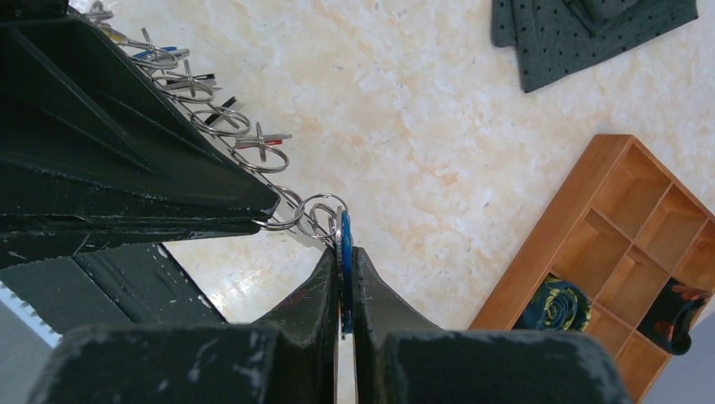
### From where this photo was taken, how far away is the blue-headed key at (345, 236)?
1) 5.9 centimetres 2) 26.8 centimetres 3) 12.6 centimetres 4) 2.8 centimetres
3

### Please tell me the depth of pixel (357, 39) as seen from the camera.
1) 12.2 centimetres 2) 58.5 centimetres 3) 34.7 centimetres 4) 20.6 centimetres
3

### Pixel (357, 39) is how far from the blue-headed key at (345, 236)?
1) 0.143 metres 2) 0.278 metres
2

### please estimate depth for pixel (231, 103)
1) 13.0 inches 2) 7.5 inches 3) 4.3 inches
1

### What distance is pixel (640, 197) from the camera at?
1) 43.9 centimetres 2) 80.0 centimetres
1

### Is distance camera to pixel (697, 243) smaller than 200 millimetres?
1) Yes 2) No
2

